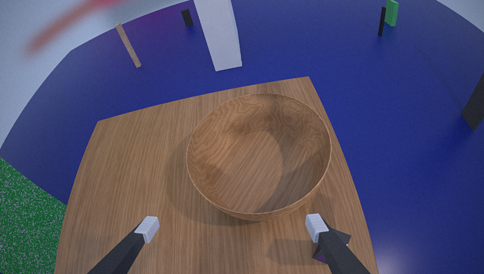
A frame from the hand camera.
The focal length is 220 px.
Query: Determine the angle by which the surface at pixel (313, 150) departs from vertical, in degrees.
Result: around 21°
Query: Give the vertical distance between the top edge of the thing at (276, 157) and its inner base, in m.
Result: around 0.09 m
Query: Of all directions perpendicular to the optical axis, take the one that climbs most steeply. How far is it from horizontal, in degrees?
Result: around 40°
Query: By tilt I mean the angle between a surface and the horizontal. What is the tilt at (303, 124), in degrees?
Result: around 77°
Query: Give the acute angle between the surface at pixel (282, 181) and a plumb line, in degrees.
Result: around 90°
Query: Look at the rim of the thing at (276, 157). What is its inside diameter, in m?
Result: around 0.24 m
